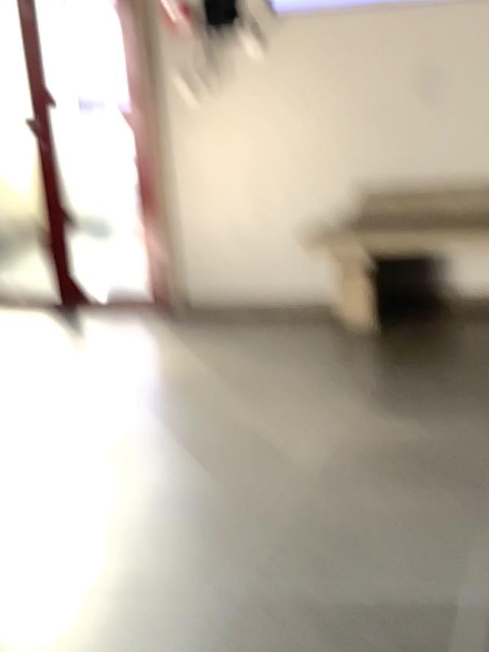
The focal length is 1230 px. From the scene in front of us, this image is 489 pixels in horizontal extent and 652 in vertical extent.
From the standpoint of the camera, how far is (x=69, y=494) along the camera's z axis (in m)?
4.23

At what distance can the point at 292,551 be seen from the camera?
11.7 feet

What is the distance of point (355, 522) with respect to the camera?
3.74 metres

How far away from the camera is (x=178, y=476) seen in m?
4.29

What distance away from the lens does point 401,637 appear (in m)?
3.00
